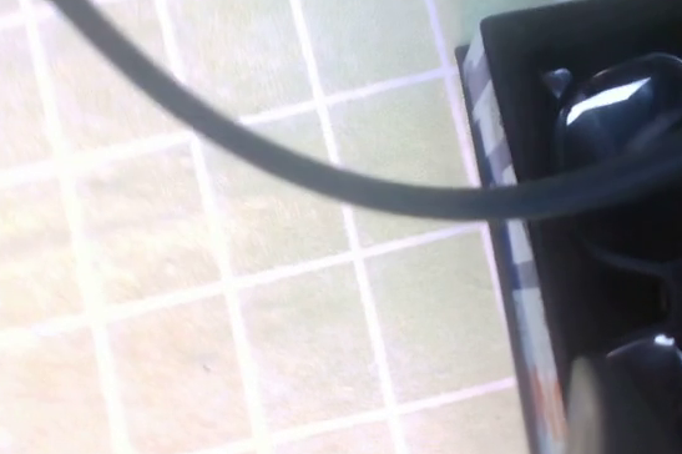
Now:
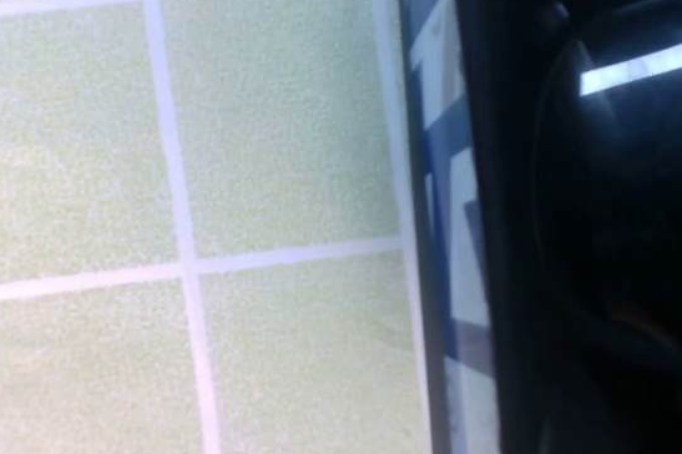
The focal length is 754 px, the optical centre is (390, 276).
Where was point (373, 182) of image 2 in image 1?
[458, 193]
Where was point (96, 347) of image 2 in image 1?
[310, 304]
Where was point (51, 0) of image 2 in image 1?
[268, 114]
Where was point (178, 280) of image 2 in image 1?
[352, 262]
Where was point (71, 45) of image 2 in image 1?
[281, 137]
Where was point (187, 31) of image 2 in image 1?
[343, 121]
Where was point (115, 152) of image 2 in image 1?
[310, 194]
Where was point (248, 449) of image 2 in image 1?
[401, 356]
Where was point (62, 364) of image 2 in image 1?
[293, 315]
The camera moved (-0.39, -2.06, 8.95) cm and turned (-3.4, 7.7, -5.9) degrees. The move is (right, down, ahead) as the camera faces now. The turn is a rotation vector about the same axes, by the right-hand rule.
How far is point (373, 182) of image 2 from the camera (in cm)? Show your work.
Match in image 1: (458, 193)
Lens distortion: small
Corrected for the turn = (458, 193) rotated by (3.4, -7.7, 5.9) degrees = (367, 150)
Shift in y = 150 - 182 = -32 px
Pixels from centre = 150 - 276 = -126 px
Depth = (focal length × move down - pixels from centre × move ahead) / shift = (754 × (-2.06) - (-126) × 8.95) / (-32) = (-1553.24 - (-1127.7)) / (-32) = -425.54 / (-32) = 13.3 cm
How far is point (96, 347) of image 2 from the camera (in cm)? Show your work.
Match in image 1: (310, 304)
Lens distortion: small
Corrected for the turn = (310, 304) rotated by (3.4, -7.7, 5.9) degrees = (205, 246)
Shift in x = 205 - 96 = 109 px
Pixels from centre = 205 - 390 = -185 px
Depth = (focal length × move right - pixels from centre × move ahead) / shift = (754 × (-0.39) - (-185) × 8.95) / 109 = (-294.06 - (-1655.75)) / 109 = 1361.69 / 109 = 12.5 cm
